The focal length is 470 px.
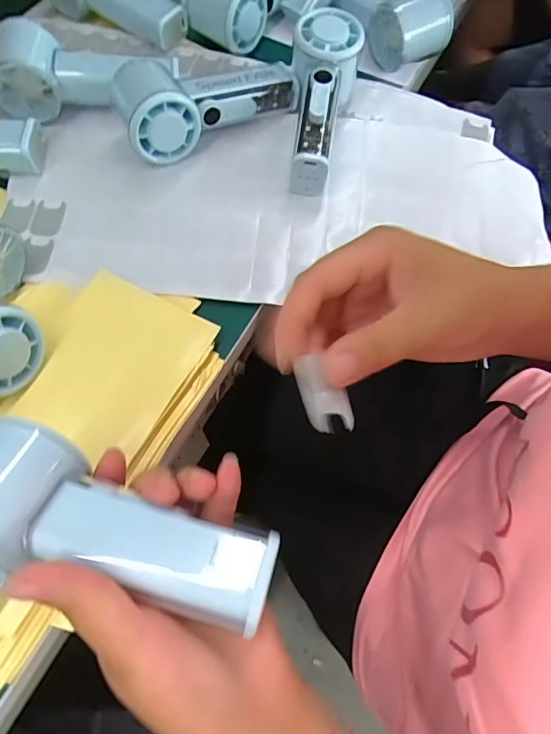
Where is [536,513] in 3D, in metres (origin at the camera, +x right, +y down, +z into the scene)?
(0.122, 0.068, 0.221)

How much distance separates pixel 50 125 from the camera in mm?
414

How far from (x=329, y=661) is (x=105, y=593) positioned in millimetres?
421

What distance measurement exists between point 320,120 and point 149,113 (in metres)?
0.13

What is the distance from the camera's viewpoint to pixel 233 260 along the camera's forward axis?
0.37 m

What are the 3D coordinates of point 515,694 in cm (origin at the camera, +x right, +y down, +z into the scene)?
(9.5, 13.0, 18.8)

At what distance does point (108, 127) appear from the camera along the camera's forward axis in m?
0.41

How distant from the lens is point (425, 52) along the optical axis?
0.46 m

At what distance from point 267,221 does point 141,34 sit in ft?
0.88

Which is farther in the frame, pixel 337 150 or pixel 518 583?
pixel 337 150

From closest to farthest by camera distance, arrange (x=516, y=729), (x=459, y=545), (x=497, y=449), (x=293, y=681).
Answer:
1. (x=516, y=729)
2. (x=293, y=681)
3. (x=459, y=545)
4. (x=497, y=449)

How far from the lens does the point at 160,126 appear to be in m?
0.37

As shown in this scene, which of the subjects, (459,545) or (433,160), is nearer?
(459,545)

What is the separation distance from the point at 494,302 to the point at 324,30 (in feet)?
0.99

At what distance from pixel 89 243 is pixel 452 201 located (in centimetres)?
30.3

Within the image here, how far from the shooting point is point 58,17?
1.652 ft

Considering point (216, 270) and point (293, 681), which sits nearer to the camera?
point (293, 681)

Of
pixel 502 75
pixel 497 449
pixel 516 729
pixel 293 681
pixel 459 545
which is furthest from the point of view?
pixel 502 75

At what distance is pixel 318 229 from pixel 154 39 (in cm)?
27.9

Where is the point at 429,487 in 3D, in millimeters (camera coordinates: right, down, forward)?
(136, 106, 418)

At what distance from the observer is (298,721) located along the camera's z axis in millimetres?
196

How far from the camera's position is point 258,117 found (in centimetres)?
41.4

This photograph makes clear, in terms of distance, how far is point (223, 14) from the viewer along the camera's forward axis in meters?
0.46
